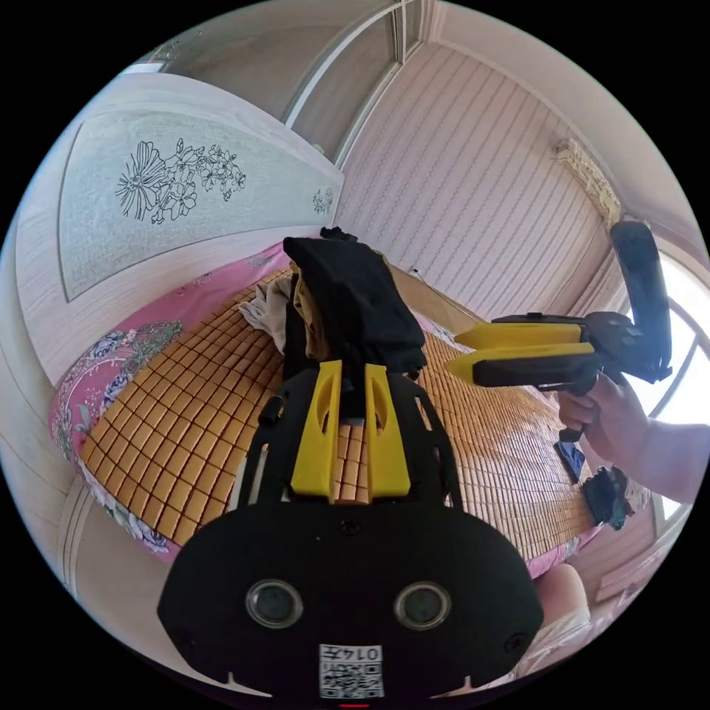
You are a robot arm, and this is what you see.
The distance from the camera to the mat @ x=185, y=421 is 10.0 inches.
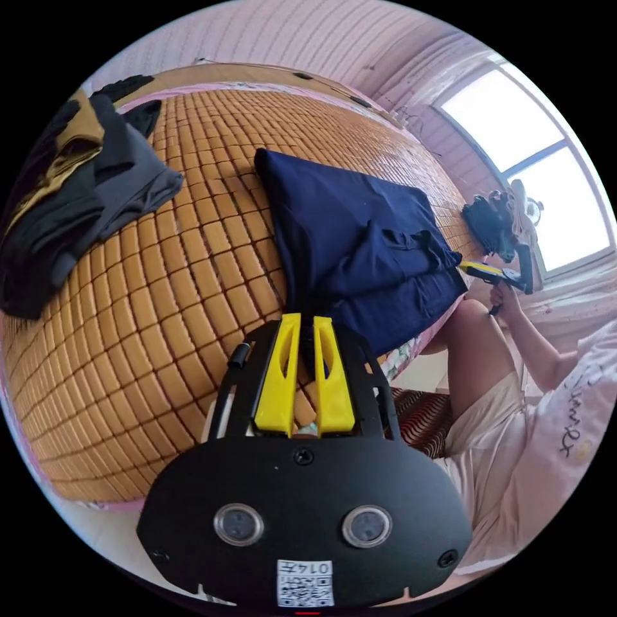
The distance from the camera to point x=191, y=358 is 6.0 inches.
